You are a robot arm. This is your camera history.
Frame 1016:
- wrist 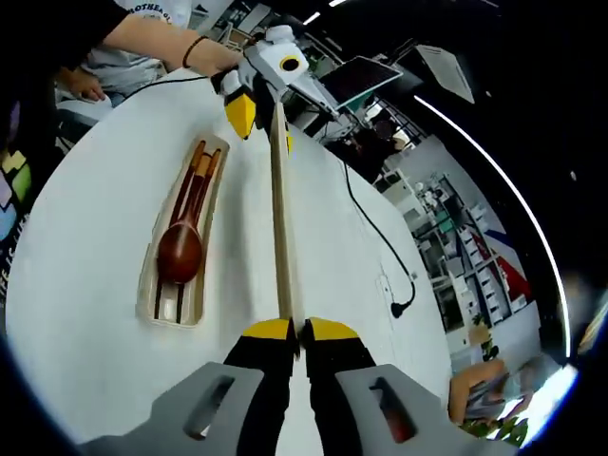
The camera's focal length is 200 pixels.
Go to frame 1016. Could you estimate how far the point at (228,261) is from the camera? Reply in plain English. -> The camera is separated from the point at (228,261) by 0.192 metres.
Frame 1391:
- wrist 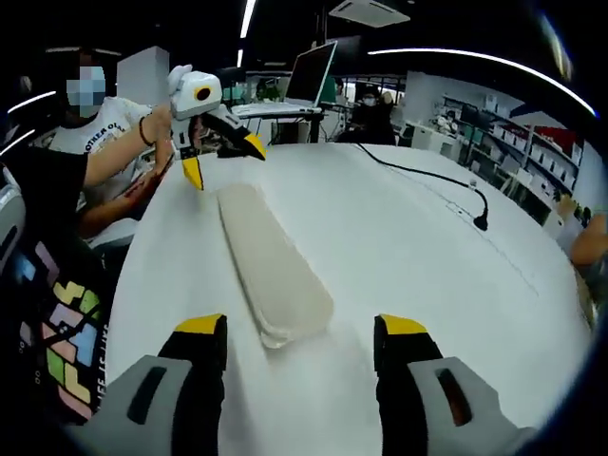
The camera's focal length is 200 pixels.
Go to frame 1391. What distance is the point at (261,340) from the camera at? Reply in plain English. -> The z-distance from the camera to the point at (261,340) is 0.137 metres.
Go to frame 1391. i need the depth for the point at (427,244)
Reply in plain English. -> The distance between the lens and the point at (427,244) is 0.240 metres.
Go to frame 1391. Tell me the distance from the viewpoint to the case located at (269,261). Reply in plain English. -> In camera coordinates, the case located at (269,261) has a depth of 0.204 metres.
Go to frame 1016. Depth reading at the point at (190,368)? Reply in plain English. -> The camera is separated from the point at (190,368) by 0.109 metres.
